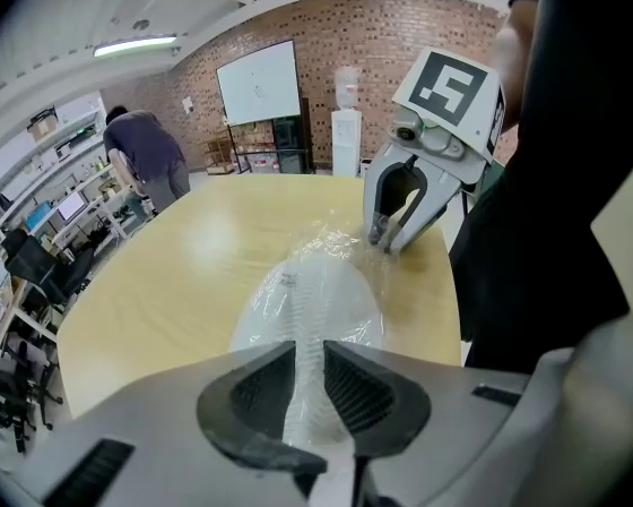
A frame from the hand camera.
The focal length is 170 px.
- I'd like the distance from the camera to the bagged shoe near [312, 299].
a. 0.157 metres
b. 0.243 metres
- a
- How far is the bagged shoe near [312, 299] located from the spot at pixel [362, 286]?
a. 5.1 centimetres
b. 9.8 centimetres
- a
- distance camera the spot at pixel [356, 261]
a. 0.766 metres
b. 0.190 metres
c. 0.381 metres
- b
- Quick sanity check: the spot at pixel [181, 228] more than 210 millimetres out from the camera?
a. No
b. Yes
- b
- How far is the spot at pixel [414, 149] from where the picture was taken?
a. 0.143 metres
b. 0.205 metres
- a
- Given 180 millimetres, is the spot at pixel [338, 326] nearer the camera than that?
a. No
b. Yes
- b
